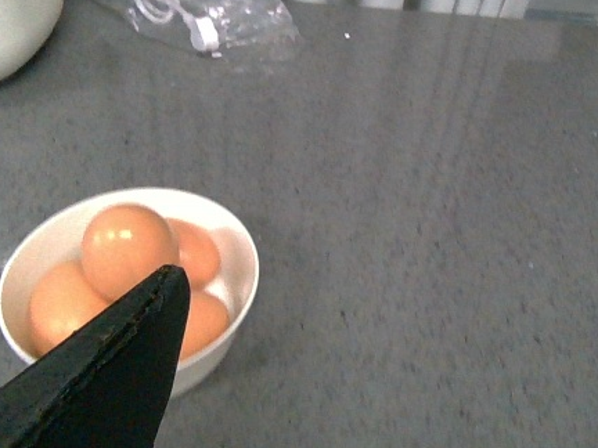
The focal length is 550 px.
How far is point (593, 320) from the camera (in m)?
0.352
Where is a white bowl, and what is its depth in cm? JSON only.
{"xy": [54, 244], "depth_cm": 28.5}
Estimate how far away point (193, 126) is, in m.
0.452
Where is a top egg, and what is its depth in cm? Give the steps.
Position in the image: (128, 244)
Endpoints: (83, 271), (165, 220)
Span in pixels = sqrt((165 - 83)^2 + (271 - 220)^2) = 97 px
Physical span ≈ 4.2 cm
Depth = focal length * physical span / span in pixels = 550 * 4.2 / 97 = 23.8 cm
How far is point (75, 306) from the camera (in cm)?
25.9
